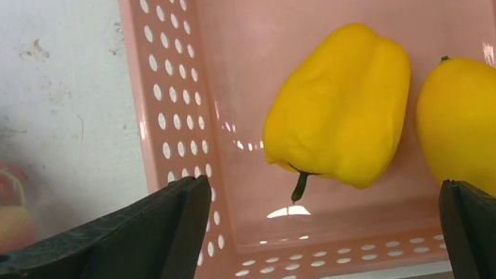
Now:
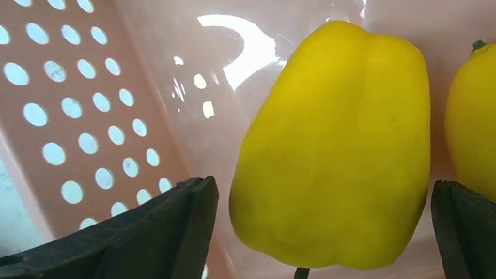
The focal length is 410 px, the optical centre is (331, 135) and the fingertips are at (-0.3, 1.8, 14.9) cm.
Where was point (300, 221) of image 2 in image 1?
[318, 131]
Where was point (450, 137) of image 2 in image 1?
[419, 113]
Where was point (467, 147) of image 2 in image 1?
[429, 122]
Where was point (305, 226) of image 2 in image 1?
[321, 135]
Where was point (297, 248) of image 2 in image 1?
[311, 151]
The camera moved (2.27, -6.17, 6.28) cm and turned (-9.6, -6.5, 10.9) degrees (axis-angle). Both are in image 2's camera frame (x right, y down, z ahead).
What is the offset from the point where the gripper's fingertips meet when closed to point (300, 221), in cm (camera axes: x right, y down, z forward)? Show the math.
Match in image 1: (318, 131)
Lens distortion: small
Without the rotation = (318, 131) rotated by (9.6, 6.5, -10.9) degrees = (357, 60)
Disparity in y = 60 - 221 = -161 px
Pixels from centre = 60 - 135 = -75 px
Depth = (focal length × move down - pixels from centre × move ahead) / disparity = (410 × (-6.17) - (-75) × 6.28) / (-161) = (-2529.7 - (-471)) / (-161) = -2058.7 / (-161) = 12.8 cm
Right of the camera = (x - centre x) × depth / focal length = (300 - 331) × 12.8 / 410 = -1.0 cm
Down from the camera = (y - centre y) × depth / focal length = (221 - 135) × 12.8 / 410 = 2.7 cm
Offset = (right, down, depth) - fingertips = (-1.0, 2.7, 12.8) - (-0.3, 1.8, 14.9) = (-0.7, 0.9, -2.1) cm
Would the fingertips close on that exact spot? maybe
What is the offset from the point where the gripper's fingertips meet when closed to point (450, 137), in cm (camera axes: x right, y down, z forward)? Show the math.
Match in image 1: (419, 113)
Lens distortion: small
Without the rotation = (419, 113) rotated by (9.6, 6.5, -10.9) degrees = (459, 19)
Disparity in y = 19 - 137 = -118 px
Pixels from centre = 19 - 135 = -116 px
Depth = (focal length × move down - pixels from centre × move ahead) / disparity = (410 × (-6.17) - (-116) × 6.28) / (-118) = (-2529.7 - (-728.48)) / (-118) = -1801.22 / (-118) = 15.3 cm
Right of the camera = (x - centre x) × depth / focal length = (450 - 331) × 15.3 / 410 = 4.4 cm
Down from the camera = (y - centre y) × depth / focal length = (137 - 135) × 15.3 / 410 = 0.1 cm
Offset = (right, down, depth) - fingertips = (4.4, 0.1, 15.3) - (-0.3, 1.8, 14.9) = (4.7, -1.7, 0.4) cm
Would the fingertips close on that exact spot? no
